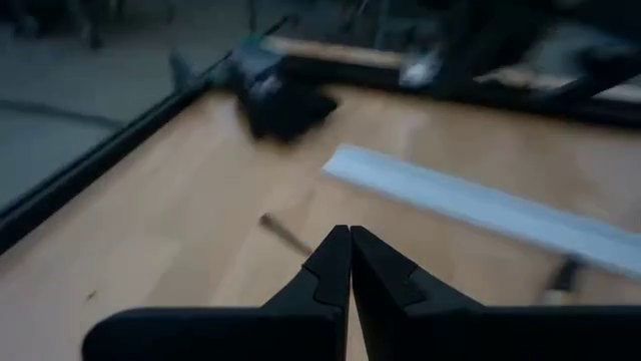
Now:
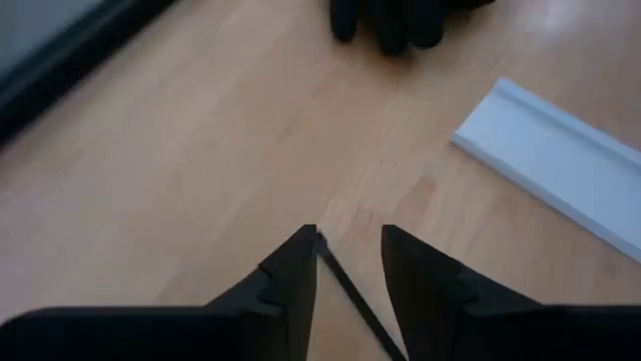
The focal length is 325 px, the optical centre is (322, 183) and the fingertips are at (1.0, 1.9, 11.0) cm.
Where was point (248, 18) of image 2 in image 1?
[200, 135]
